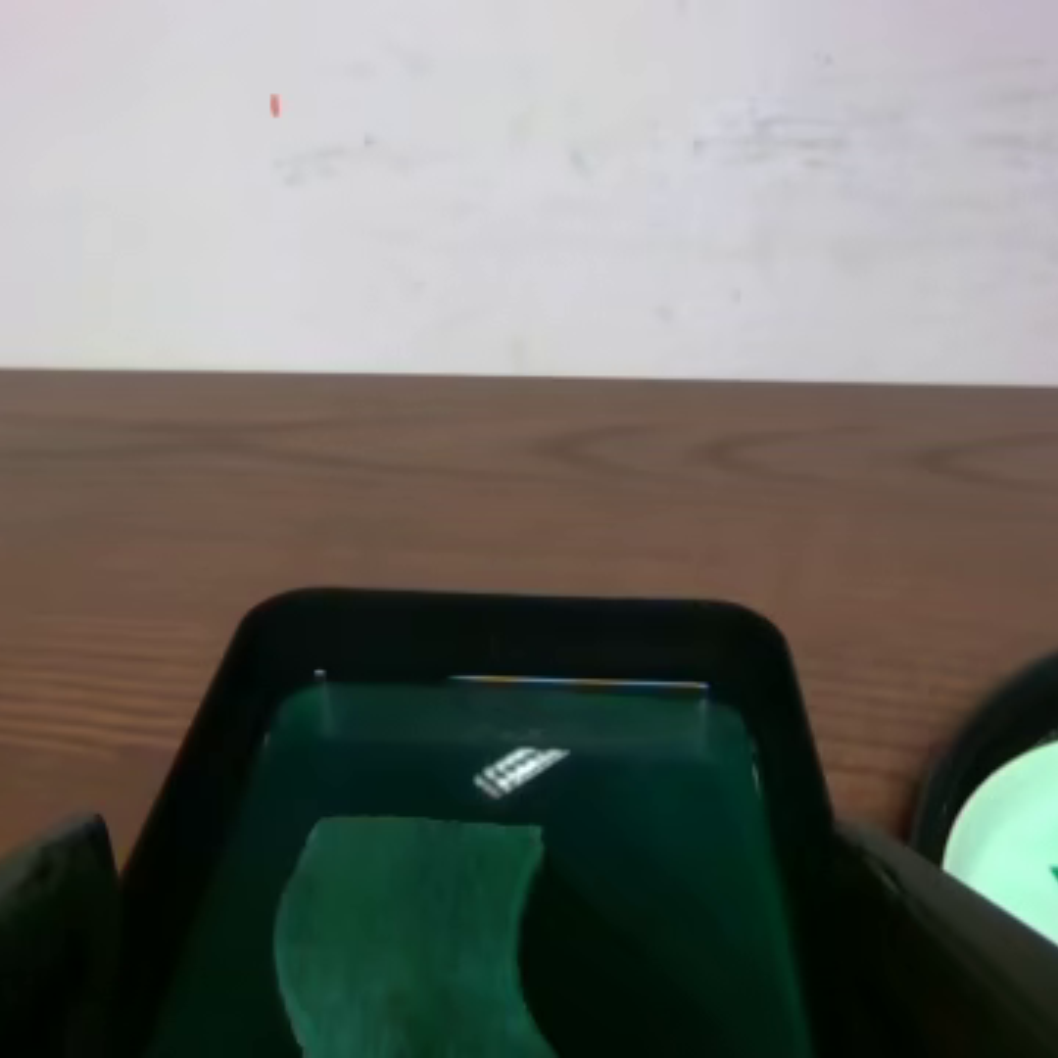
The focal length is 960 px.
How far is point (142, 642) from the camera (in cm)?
39.5
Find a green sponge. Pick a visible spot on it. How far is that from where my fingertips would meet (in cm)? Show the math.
Where the fingertips would meet: pixel (457, 869), depth ≈ 9.5 cm
Green sponge: pixel (409, 886), depth ≈ 28.6 cm
Ahead = object depth - fingertip depth = 28.6 - 9.5 = 19.1 cm
Right of the fingertips ≈ -1.6 cm
Down from the fingertips ≈ 7.3 cm
Total distance = √(ahead² + right² + down²) = √(19.1² + (-1.6)² + 7.3²) = 20.5 cm
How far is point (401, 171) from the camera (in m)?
0.536
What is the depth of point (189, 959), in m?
0.268
